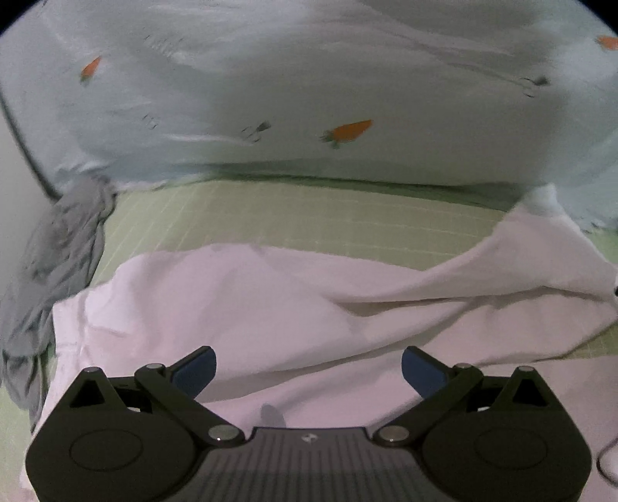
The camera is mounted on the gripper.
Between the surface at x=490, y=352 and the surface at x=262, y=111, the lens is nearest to the surface at x=490, y=352.
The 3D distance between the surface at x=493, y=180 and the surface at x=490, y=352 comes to 280 mm.
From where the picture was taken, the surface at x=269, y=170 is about 436 mm away.
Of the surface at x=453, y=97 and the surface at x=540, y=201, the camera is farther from the surface at x=540, y=201.
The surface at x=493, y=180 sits 367 mm from the camera.
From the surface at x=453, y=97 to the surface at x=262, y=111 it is 251 mm.
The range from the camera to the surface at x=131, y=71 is 292 mm.
